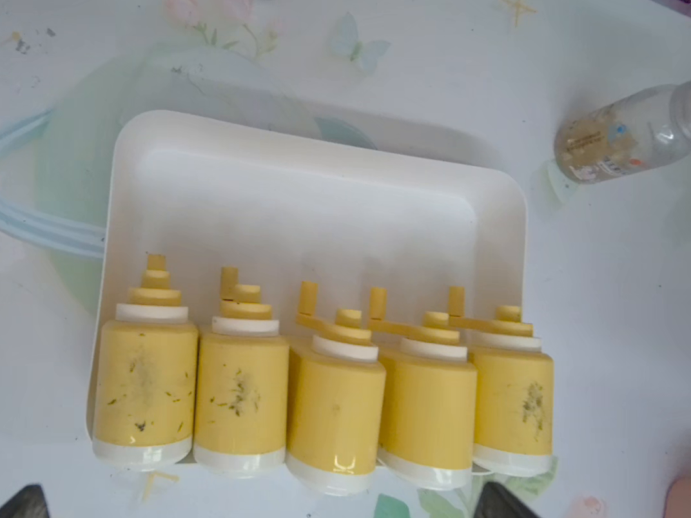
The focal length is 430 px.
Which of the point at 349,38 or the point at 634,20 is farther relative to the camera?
the point at 634,20

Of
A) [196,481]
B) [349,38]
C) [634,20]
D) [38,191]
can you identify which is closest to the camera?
[38,191]

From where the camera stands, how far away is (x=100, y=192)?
0.253 metres

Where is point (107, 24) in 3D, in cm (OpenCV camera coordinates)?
(-15.6, -14.4, 26.2)

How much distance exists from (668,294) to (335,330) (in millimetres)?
334

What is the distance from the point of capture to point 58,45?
0.250 metres

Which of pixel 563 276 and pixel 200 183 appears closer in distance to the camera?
pixel 200 183

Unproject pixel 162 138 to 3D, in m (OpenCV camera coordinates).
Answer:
(-0.118, -0.072, 0.261)

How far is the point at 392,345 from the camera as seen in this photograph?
10.82 inches

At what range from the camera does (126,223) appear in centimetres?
24.9

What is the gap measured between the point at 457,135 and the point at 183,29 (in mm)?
214

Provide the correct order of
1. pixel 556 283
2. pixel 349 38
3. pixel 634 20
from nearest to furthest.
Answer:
pixel 349 38, pixel 556 283, pixel 634 20

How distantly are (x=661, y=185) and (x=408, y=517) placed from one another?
0.341m

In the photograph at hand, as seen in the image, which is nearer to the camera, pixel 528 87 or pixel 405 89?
pixel 405 89

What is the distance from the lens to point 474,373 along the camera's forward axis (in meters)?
0.255

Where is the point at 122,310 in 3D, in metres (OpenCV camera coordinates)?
(-0.106, 0.023, 0.189)

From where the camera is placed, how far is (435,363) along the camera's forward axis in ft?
0.821

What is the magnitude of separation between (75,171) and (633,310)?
0.445 m

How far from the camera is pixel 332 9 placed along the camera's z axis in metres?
0.324

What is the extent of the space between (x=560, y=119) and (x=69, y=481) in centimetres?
44.2

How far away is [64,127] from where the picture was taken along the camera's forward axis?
248 millimetres

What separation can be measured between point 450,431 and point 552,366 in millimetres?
72

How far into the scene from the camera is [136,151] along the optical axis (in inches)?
9.97
